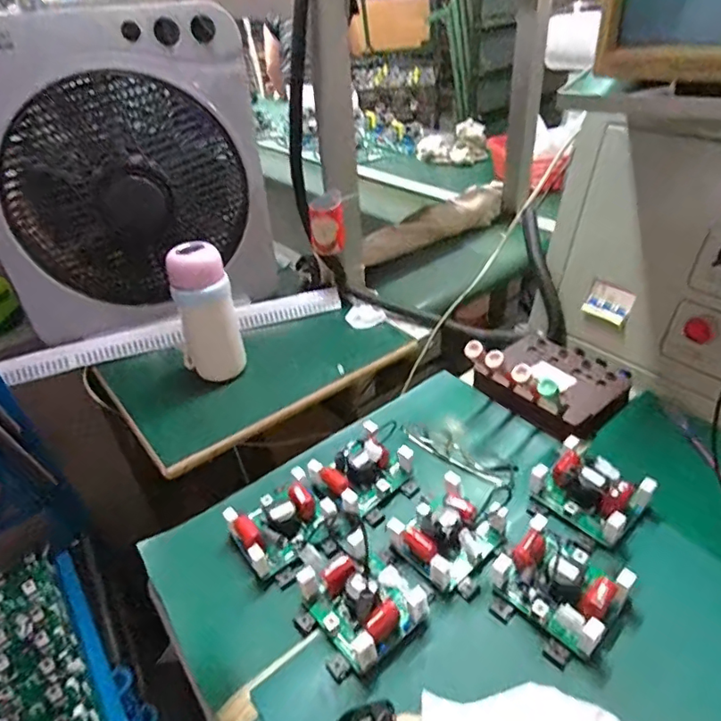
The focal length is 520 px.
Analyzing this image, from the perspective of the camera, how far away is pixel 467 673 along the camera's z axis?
0.387m

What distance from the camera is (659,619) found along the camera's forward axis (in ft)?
1.319

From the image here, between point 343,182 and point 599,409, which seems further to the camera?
point 343,182

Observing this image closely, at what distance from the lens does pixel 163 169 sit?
0.731 m

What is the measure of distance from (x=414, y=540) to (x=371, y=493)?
0.221ft

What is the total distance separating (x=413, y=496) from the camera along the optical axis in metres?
0.516

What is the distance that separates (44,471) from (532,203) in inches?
33.13

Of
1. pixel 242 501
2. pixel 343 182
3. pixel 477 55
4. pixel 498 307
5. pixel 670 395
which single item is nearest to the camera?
pixel 242 501

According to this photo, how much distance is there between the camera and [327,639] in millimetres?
407

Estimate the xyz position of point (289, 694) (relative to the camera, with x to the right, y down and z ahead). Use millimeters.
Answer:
(-52, 245, 384)

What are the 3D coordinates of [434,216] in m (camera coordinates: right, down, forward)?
(0.142, -0.278, 1.012)

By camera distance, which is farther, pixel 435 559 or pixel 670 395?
pixel 670 395

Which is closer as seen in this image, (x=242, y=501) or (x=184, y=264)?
(x=242, y=501)

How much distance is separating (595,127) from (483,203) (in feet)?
1.653

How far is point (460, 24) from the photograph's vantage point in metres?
1.583

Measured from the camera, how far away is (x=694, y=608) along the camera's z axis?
409 mm

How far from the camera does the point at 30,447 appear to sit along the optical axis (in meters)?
0.791

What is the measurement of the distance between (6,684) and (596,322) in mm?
872

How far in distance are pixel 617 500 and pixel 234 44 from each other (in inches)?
27.57

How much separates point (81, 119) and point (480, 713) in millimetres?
778

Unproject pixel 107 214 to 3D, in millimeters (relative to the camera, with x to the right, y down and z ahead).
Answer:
(-360, -208, 747)

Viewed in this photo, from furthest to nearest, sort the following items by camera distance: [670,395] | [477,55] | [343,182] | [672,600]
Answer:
[477,55], [343,182], [670,395], [672,600]

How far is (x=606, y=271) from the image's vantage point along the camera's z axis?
0.623 meters
